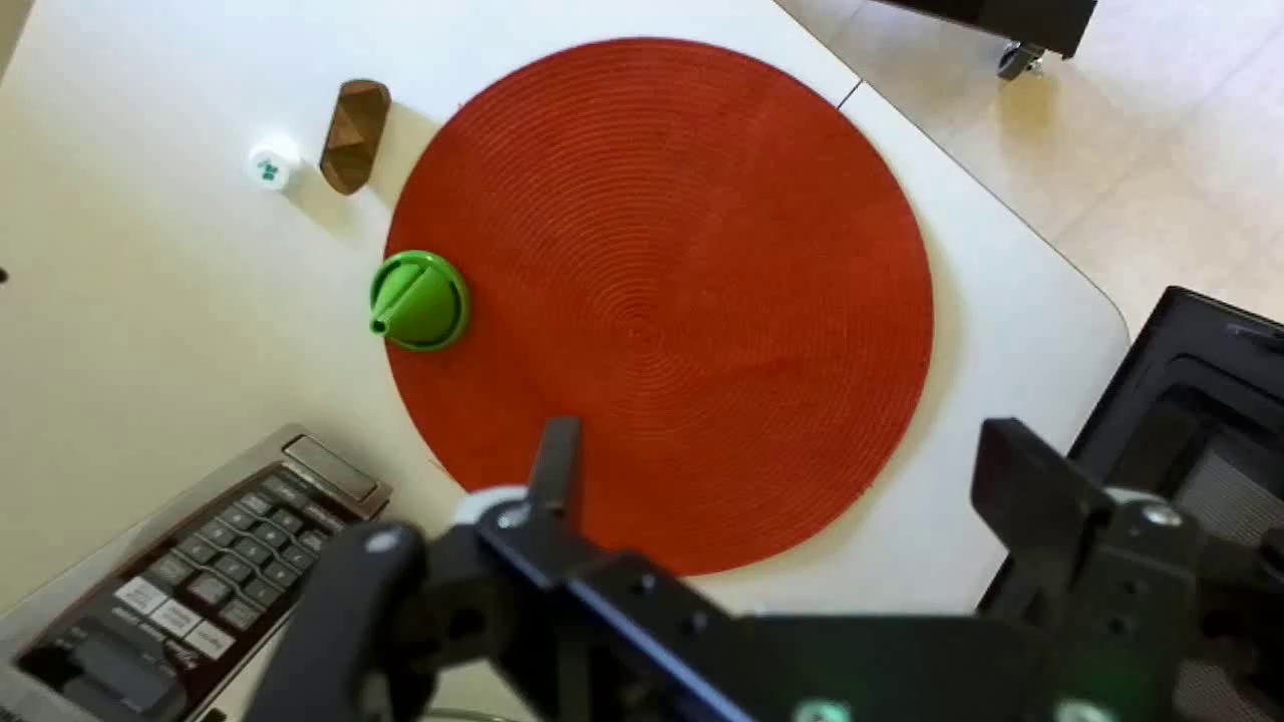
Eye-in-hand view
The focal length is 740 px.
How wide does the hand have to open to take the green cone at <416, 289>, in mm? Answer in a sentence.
The breadth of the green cone at <416, 289> is about 62 millimeters.
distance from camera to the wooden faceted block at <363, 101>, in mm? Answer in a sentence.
The distance from the camera to the wooden faceted block at <363, 101> is 457 millimeters.
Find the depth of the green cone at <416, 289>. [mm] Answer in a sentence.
From where the picture was taken, the green cone at <416, 289> is about 467 millimeters away.
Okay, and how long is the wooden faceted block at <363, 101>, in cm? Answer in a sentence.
The true length of the wooden faceted block at <363, 101>, not its pixel size, is 7.1 centimeters.
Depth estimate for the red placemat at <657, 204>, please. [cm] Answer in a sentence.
From the lens, the red placemat at <657, 204> is about 47.4 centimeters away.
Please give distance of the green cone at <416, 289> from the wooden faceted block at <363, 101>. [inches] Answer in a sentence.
As the crow flies, the green cone at <416, 289> to the wooden faceted block at <363, 101> is 4.7 inches.
